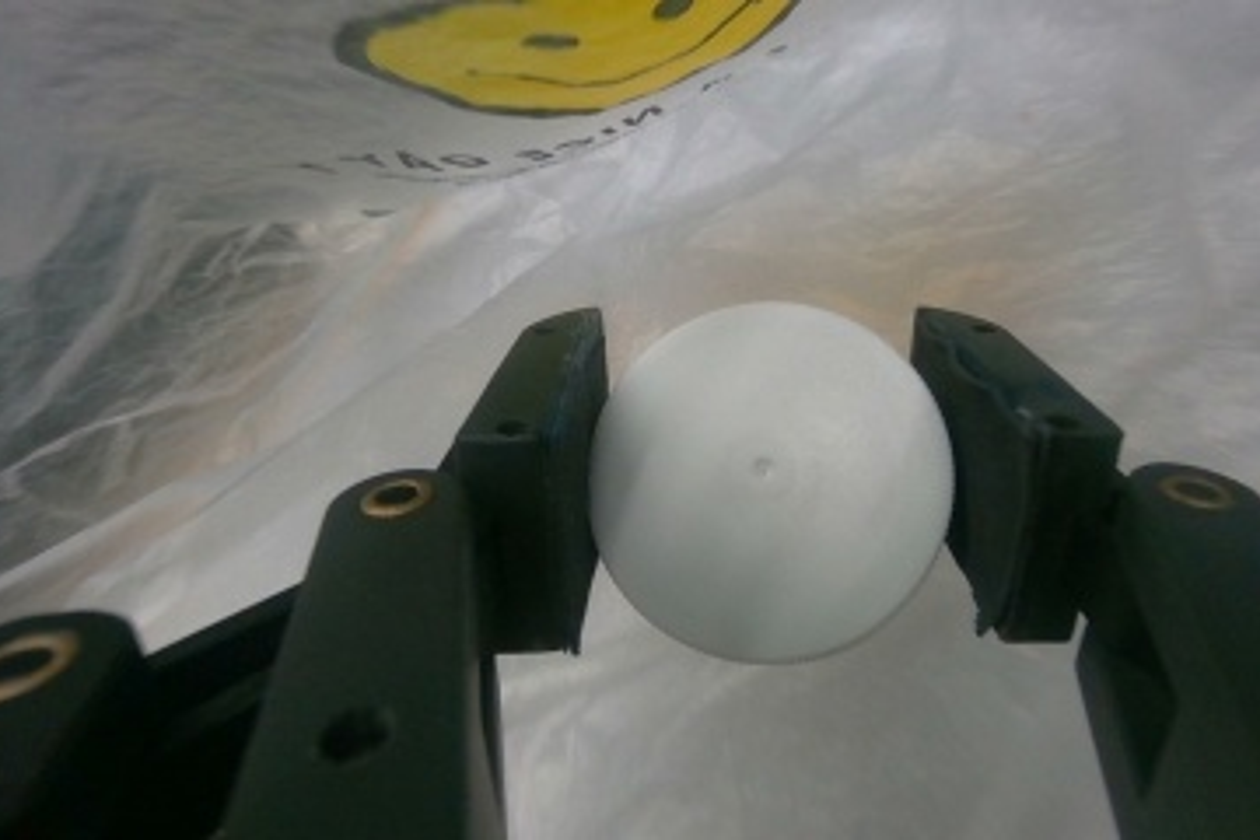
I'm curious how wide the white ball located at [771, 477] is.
I'd say 0.045 m.
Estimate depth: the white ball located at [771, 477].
Roughly 0.091 m.
